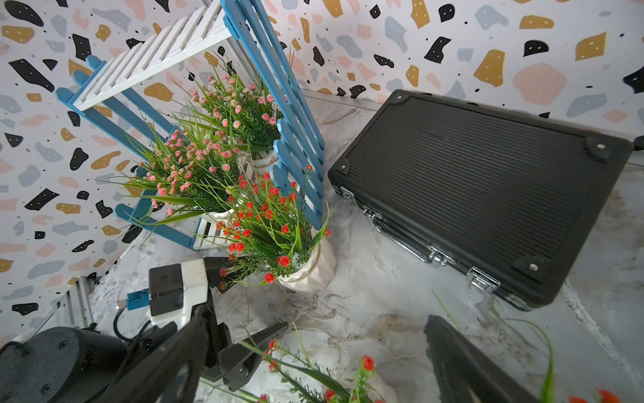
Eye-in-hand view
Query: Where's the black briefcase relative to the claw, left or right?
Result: right
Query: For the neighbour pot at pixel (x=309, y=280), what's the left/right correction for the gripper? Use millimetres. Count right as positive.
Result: -12
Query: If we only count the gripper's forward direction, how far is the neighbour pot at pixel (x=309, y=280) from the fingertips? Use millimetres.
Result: 166
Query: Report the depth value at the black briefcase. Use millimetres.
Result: 273
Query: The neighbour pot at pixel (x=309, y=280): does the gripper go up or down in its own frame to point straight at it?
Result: down
